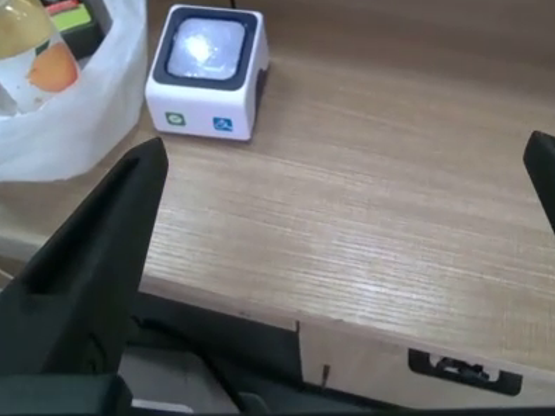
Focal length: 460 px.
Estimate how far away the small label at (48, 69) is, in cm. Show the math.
True span: about 6.0 cm
Edge pixels: (4, 87), (75, 59)
Span in pixels = sqrt((75 - 4)^2 + (87 - 59)^2) = 76 px
Depth = focal length * true span / span in pixels = 460 * 6.0 / 76 = 36.3 cm
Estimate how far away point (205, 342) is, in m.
1.019
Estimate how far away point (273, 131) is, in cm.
47.7
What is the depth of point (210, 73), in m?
0.433
